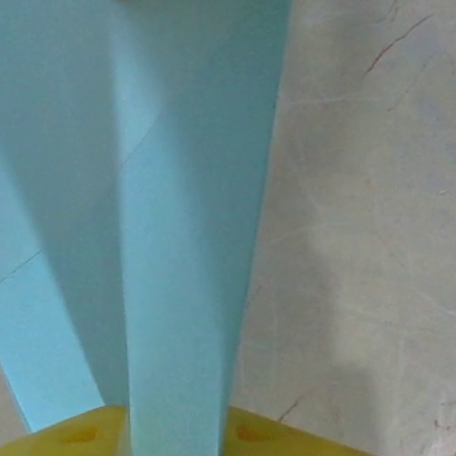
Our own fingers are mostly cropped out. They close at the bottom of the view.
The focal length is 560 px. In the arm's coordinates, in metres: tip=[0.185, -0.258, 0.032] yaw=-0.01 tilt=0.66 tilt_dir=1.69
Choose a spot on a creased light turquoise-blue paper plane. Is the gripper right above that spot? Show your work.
Creased light turquoise-blue paper plane: at (85, 129)
Where the gripper would land: (173, 420)
Error right in the image ≈ -0.015 m
Error up in the image ≈ 0.055 m
Image right, in the arm's axes = (cos(yaw), sin(yaw)) = (cos(-0.01), sin(-0.01)) = (1.000, -0.010)
Image up, in the arm's axes = (-sin(yaw), cos(yaw)) = (0.010, 1.000)
Move = error right × image right + error up × image up = -0.015 × (1.000, -0.010) + 0.055 × (0.010, 1.000) = (-0.014, 0.055) m
New position = tip + move = (0.185, -0.258) + (-0.014, 0.055) = (0.171, -0.203) m
Length of the move = √((-0.014)² + 0.055²) = 0.057 m
Lined up (within 0.02 m)? 0.057 ≥ 0.02, so no
